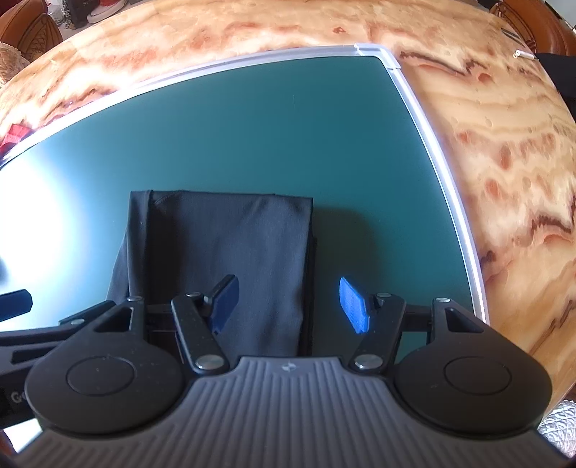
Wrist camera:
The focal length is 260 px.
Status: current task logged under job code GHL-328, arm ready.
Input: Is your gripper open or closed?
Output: My gripper is open, with a gap between its two fingers.
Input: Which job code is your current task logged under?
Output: The current task is logged under job code GHL-328.
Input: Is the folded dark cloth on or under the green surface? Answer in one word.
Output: On
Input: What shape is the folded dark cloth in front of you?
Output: It is roughly rectangular.
Input: Where along the depth axis is the spot at (223, 245), counting from the camera, in cm? Reply in plain English.
Output: Measured from the camera, the spot at (223, 245) is 18.9 cm away.
